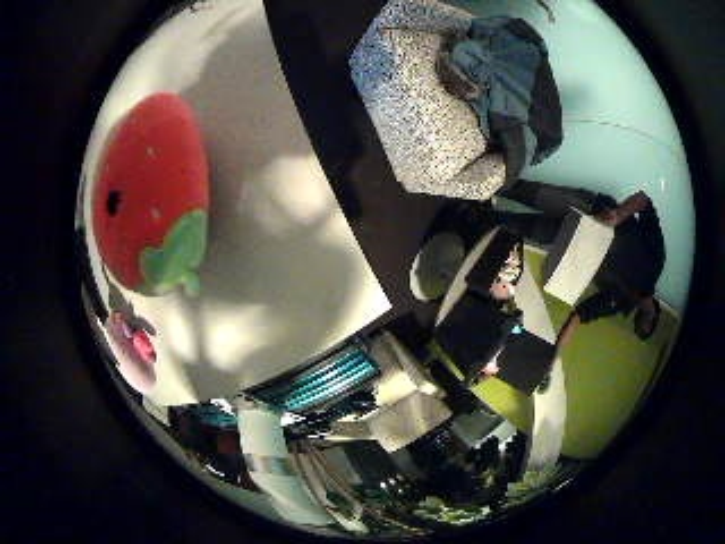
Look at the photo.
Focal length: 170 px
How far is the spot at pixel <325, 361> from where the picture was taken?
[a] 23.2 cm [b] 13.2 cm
[a]
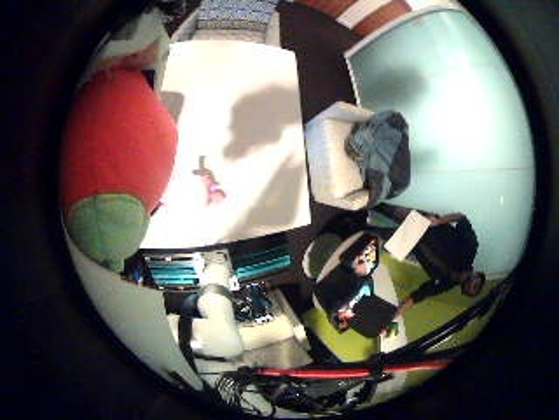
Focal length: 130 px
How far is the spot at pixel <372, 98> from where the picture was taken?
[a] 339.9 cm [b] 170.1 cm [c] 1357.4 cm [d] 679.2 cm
[b]
